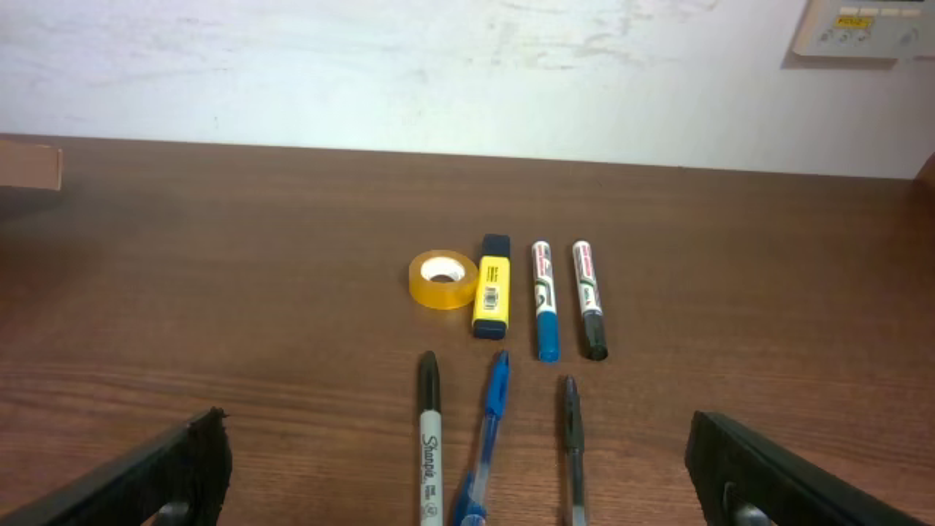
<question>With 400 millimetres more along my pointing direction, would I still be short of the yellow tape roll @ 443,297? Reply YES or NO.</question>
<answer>NO</answer>
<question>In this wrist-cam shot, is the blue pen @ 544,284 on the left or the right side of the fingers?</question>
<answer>right</answer>
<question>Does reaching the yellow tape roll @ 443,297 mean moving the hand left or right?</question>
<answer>left</answer>
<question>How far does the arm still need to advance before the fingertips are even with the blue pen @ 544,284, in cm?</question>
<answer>26.5 centimetres</answer>
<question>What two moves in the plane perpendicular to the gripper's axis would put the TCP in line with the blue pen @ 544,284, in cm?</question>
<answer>right by 6.2 centimetres, down by 10.2 centimetres</answer>
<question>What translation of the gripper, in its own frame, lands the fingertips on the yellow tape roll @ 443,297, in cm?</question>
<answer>left by 1.7 centimetres, down by 10.6 centimetres, forward by 25.1 centimetres</answer>
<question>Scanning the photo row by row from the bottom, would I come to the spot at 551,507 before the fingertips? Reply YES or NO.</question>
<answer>YES</answer>
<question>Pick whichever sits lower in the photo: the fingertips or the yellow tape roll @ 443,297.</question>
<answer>the fingertips</answer>
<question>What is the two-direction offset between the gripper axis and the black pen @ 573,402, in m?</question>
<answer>right by 0.067 metres, down by 0.130 metres</answer>
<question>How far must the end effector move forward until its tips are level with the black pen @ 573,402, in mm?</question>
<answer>160 millimetres</answer>
